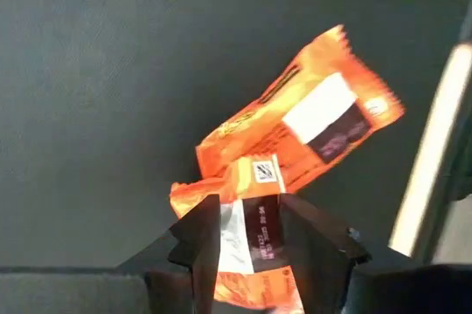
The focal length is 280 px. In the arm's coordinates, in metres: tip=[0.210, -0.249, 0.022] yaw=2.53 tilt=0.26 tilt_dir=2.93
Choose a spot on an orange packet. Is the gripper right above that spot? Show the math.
Orange packet: pixel (290, 166)
Where the gripper would land: (247, 208)
Offset right in the image ≈ 0.023 m
Offset up in the image ≈ 0.012 m
Image right, in the arm's axes = (cos(yaw), sin(yaw)) = (cos(2.53), sin(2.53)) = (-0.819, 0.574)
Image up, in the arm's axes = (-sin(yaw), cos(yaw)) = (-0.574, -0.819)
Move = offset right × image right + offset up × image up = 0.023 × (-0.819, 0.574) + 0.012 × (-0.574, -0.819) = (-0.026, 0.003) m
New position = tip + move = (0.210, -0.249) + (-0.026, 0.003) = (0.184, -0.246) m
Length of the move = √((-0.026)² + 0.003²) = 0.026 m
Lined up (within 0.02 m)? 0.026 ≥ 0.02, so no
